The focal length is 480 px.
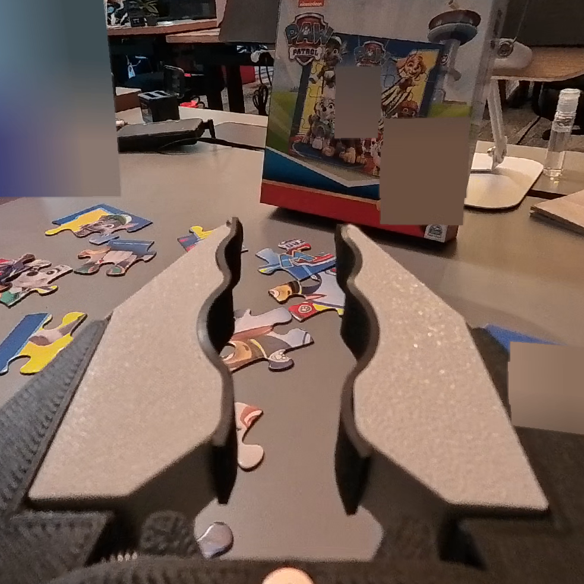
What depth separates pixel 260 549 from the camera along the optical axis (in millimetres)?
190

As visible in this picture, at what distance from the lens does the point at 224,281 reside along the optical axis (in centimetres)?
10.6

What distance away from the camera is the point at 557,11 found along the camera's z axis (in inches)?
13.58

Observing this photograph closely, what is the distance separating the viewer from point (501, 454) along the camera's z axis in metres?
0.071

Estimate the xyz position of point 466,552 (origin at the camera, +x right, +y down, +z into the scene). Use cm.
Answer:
(2.3, 3.4, 6.4)

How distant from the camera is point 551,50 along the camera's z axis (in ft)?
1.162

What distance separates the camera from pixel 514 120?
133.86 inches

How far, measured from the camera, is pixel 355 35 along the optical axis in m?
0.373

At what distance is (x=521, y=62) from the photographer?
1.181ft

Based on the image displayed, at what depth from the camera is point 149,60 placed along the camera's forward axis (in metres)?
2.721

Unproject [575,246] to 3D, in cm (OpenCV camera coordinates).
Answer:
(22.5, -3.8, 37.9)
